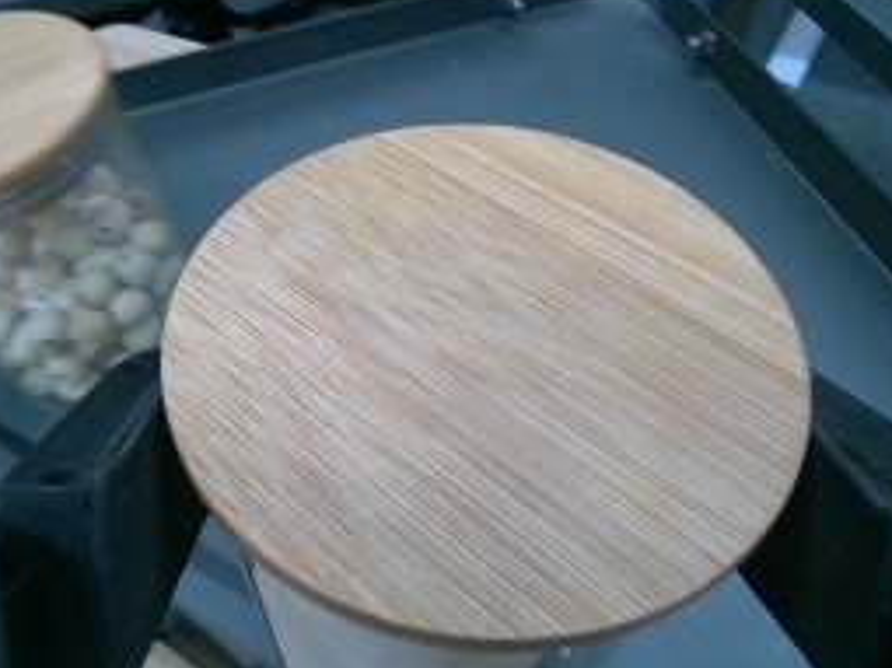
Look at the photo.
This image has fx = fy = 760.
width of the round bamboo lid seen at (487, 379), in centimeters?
approx. 6.3 cm

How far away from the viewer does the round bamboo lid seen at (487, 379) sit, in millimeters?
approx. 74 mm

